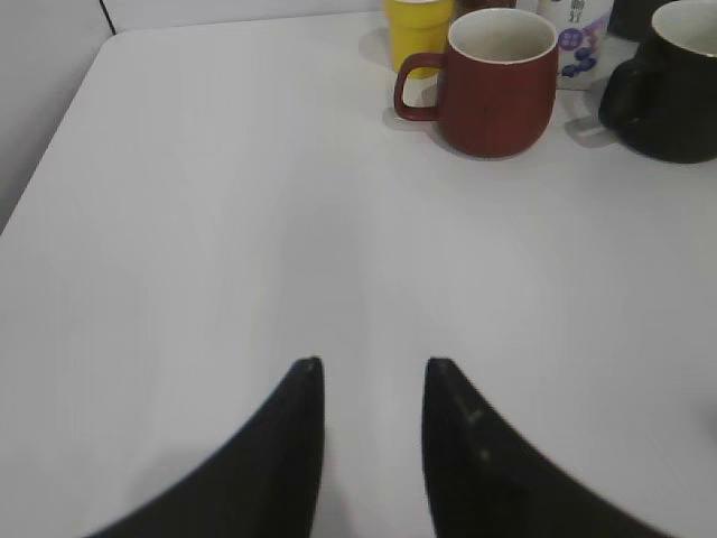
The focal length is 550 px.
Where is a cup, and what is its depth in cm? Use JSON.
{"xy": [491, 111], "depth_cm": 38.8}
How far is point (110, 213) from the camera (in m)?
0.414
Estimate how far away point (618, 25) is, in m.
0.519
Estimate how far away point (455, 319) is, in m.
0.331
